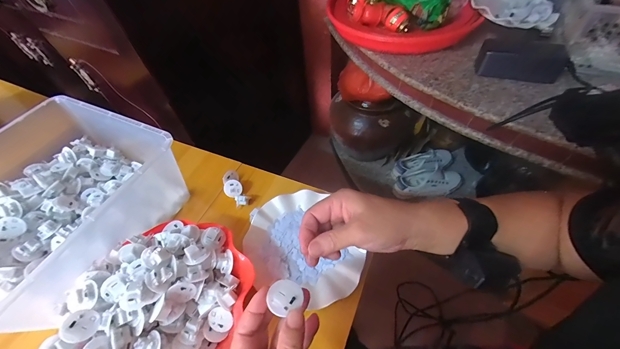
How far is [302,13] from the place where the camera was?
2.814ft

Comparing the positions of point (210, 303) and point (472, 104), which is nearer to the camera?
point (210, 303)

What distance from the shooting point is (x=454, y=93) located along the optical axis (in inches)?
19.28

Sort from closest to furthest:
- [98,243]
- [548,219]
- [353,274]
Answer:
1. [548,219]
2. [353,274]
3. [98,243]

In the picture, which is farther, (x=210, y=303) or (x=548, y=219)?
(x=210, y=303)

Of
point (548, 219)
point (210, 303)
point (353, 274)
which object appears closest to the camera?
point (548, 219)

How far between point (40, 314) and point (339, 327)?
37.4 cm

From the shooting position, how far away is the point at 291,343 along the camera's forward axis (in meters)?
0.211

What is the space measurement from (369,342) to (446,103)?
3.926 ft

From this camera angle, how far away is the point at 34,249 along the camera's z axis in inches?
15.59

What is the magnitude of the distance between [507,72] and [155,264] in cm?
65.4

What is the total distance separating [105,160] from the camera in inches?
19.57

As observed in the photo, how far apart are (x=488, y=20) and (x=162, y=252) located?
72.1 centimetres

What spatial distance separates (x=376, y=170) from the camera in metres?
1.071

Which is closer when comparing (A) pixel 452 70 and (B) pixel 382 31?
(A) pixel 452 70

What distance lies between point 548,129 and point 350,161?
0.667m

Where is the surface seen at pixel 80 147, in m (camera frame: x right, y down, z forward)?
(-0.439, -0.052, 0.502)

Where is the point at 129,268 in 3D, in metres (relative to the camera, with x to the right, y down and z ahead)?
(-0.221, 0.115, 0.321)

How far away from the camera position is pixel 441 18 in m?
0.551

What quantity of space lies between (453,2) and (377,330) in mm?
1327

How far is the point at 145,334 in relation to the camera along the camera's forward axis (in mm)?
317

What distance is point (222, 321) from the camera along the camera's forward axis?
338 millimetres

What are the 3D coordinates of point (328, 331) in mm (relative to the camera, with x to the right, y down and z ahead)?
(24, 209, 350)
